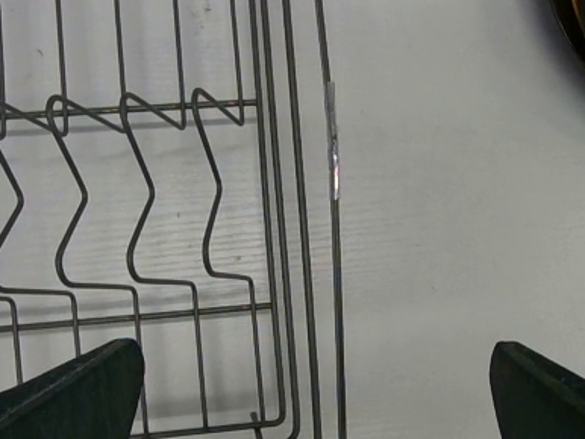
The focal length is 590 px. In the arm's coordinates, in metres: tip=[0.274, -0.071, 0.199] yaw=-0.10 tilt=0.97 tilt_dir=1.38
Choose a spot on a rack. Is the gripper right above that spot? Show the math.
Rack: at (335, 185)
Going straight down, the gripper lands at: (283, 342)
Gap right in the picture ≈ 0.028 m
Gap up in the picture ≈ 0.088 m
Picture right, in the arm's axes = (cos(yaw), sin(yaw)) = (cos(-0.10), sin(-0.10)) = (0.995, -0.100)
Picture up, in the arm's axes = (-sin(yaw), cos(yaw)) = (0.100, 0.995)
Move = gap right * picture right + gap up * picture up = 0.028 * (0.995, -0.100) + 0.088 * (0.100, 0.995) = (0.037, 0.085) m
Target = tip + move = (0.274, -0.071) + (0.037, 0.085) = (0.311, 0.014) m
Distance to move = sqrt(0.037^2 + 0.085^2) = 0.093 m
Lined up (within 0.02 m)? 0.093 >= 0.02, so no
